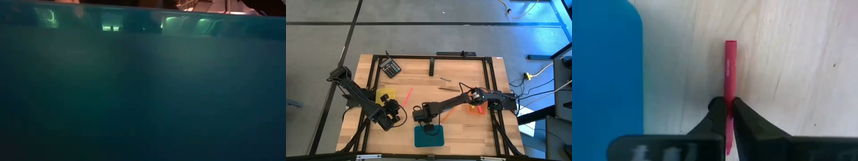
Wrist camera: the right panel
The short red crayon @ (729, 67) relative to the end effector axis, up/down, as seen from the wrist camera?
=> 3.0 cm up.
How far away from the viewer does the short red crayon @ (729, 67) sit?
=> 9.3 cm.
